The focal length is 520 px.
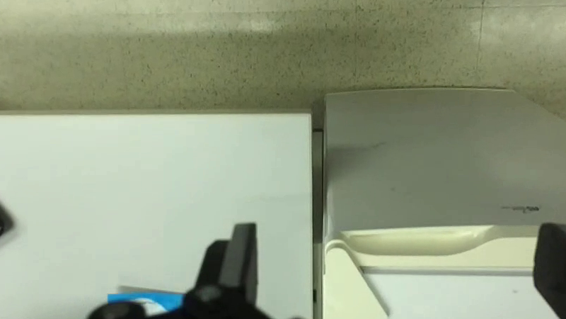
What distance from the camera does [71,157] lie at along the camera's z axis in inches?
28.77

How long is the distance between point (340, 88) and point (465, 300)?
0.905m

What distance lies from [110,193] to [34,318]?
26.4 cm

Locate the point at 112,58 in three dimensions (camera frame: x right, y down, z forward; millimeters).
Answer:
(-471, -279, 1479)

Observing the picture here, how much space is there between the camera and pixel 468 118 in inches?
41.43

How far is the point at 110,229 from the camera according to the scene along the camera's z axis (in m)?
0.756

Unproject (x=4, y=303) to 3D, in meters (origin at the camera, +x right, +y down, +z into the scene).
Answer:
(-0.436, 0.227, 0.819)

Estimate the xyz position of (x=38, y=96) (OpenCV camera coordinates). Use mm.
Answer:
(-707, -180, 1544)

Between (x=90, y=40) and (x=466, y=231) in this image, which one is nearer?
(x=466, y=231)

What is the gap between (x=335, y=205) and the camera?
0.653 meters

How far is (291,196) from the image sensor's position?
0.706m

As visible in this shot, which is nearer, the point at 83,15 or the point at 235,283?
the point at 235,283

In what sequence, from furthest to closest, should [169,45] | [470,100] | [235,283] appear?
[169,45] > [470,100] > [235,283]

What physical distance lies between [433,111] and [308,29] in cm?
43.1

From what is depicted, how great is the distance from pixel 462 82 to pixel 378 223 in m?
0.888

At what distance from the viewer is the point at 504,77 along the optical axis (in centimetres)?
133.5

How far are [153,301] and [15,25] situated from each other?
1081 mm

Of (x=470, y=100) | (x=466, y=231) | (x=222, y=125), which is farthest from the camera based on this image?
(x=470, y=100)

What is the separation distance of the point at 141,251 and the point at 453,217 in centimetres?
44.3

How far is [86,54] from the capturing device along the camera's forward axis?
148.8 cm

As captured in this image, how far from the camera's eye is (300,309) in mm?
758

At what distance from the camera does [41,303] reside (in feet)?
2.661

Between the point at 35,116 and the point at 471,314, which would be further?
the point at 35,116
